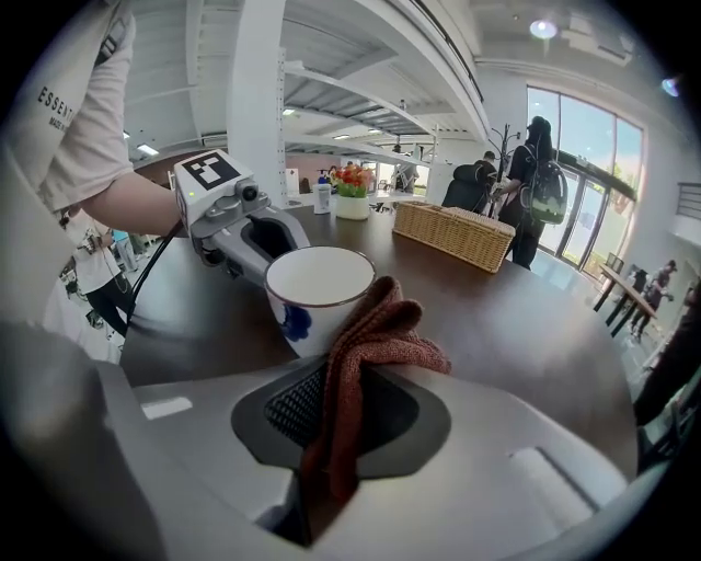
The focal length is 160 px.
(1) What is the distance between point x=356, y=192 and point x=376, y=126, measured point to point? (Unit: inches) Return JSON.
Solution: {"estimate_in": 72.7}
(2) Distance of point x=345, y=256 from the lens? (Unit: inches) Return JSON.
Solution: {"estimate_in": 5.3}
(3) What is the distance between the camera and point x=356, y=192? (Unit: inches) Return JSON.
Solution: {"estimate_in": 21.2}
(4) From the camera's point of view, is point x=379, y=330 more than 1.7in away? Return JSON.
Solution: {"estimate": true}
